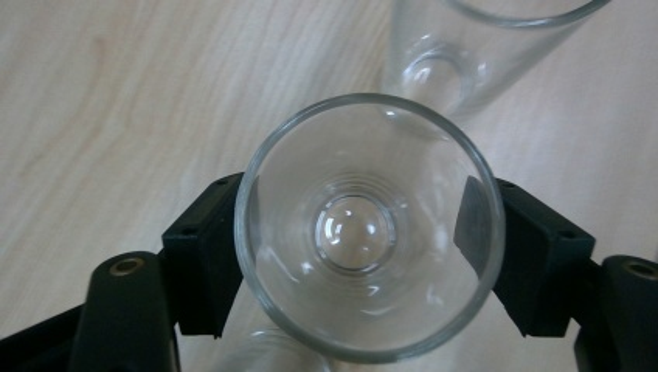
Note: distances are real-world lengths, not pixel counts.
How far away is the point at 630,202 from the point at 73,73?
33.8 cm

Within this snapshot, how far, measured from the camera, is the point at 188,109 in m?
0.204

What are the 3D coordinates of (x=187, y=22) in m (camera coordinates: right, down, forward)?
(-0.091, -0.105, 0.214)

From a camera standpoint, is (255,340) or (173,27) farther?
(173,27)

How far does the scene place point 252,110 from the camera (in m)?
0.202

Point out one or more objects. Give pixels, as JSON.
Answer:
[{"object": "clear round drinking glass", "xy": [370, 228]}]

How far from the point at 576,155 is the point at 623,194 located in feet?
0.102

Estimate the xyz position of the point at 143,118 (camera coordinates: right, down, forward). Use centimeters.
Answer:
(-11.4, -4.2, 20.5)

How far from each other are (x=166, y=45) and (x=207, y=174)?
0.089 m

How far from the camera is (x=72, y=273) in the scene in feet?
0.633

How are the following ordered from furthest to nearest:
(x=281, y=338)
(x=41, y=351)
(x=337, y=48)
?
(x=337, y=48) → (x=281, y=338) → (x=41, y=351)

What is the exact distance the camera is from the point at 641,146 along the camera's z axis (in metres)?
0.185

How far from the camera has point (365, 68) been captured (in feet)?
0.662

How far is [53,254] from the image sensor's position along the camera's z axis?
195 millimetres

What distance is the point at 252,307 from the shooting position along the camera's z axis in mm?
184

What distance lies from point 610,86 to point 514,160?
7.2 cm

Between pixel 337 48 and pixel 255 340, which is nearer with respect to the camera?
pixel 255 340

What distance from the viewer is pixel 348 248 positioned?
17.7cm
